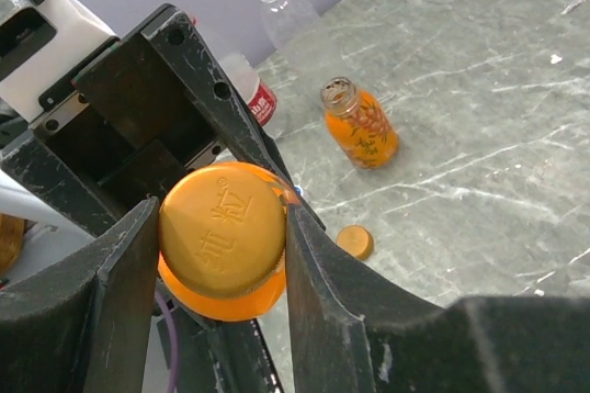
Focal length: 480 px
In the camera's view, which way would the bottle seen at 360,128 need to slide to line up with the gold-orange cap seen at 220,216: left or right?
a: left b: right
a
To place a cup beside the gold-orange cap seen at 220,216 on the side away from the bottle seen at 360,128, should it go left or right of the gold-orange cap seen at 220,216 in the image?
a: right b: left
b
In a camera frame with z pointing forward, is the z-offset from the bottle seen at 360,128 to the gold-orange cap seen at 220,216 positive or negative?
a: positive b: negative
b
